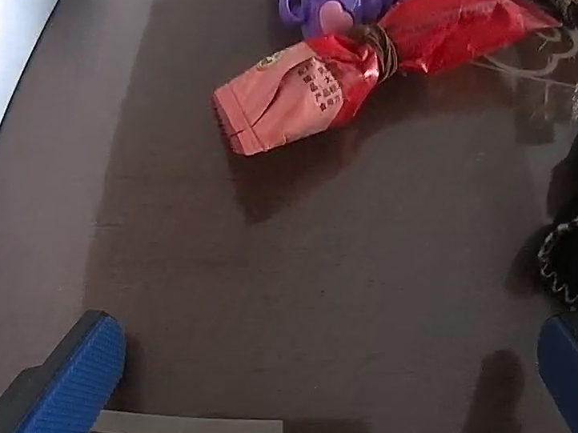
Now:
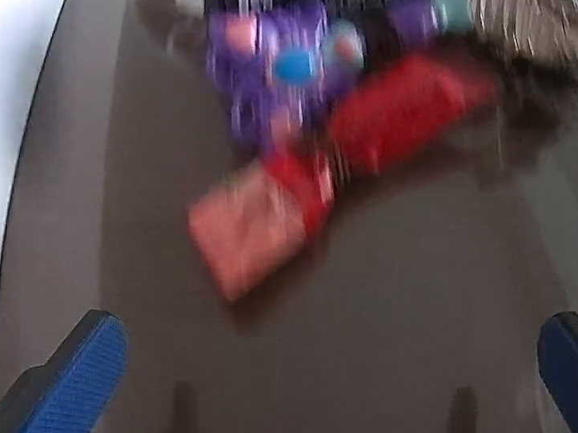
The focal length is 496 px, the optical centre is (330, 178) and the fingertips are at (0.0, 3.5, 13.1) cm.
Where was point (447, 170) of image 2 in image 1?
[489, 103]
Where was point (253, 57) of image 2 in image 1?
out of view
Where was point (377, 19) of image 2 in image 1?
out of view
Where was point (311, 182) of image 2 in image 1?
[356, 69]
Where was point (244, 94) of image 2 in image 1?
out of view
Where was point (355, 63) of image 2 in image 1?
out of view
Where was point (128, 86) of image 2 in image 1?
out of view
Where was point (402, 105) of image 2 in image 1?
[459, 16]
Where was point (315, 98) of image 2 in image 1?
out of view
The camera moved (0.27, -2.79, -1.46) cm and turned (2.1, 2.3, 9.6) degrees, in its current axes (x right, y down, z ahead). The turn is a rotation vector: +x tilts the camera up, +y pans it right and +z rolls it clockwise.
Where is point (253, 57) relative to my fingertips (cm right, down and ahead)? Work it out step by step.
In image 1: out of view, so can't triangulate
Estimated depth ≈ 17.2 cm
Right of the camera = (x - centre x) · depth / focal length = (253 - 330) · 17.2 / 496 = -2.7 cm
Down from the camera = (y - centre y) · depth / focal length = (57 - 178) · 17.2 / 496 = -4.2 cm
From the fingertips = (right, down, depth) - fingertips = (-2.7, -4.2, 17.2) - (0.0, 3.5, 13.1) = (-2.7, -7.7, 4.1) cm
Between the fingers? no
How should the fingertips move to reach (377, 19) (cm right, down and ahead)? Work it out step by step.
In image 1: out of view, so can't triangulate
Estimated depth ≈ 21.5 cm
Right of the camera ≈ 2.1 cm
Down from the camera ≈ -7.1 cm
From the fingertips = (right, down, depth) - fingertips = (2.1, -7.1, 21.5) - (0.0, 3.5, 13.1) = (2.1, -10.6, 8.4) cm
Between the fingers? no
